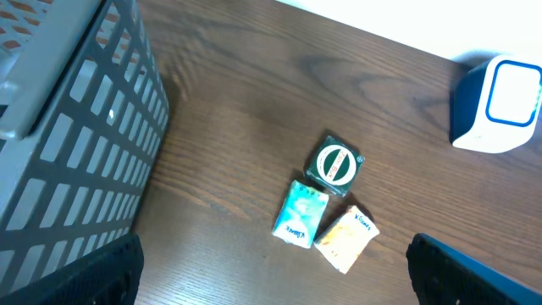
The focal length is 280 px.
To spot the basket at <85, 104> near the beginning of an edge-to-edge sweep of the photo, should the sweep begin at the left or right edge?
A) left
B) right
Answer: A)
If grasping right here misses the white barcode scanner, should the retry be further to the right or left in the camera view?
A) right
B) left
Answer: A)
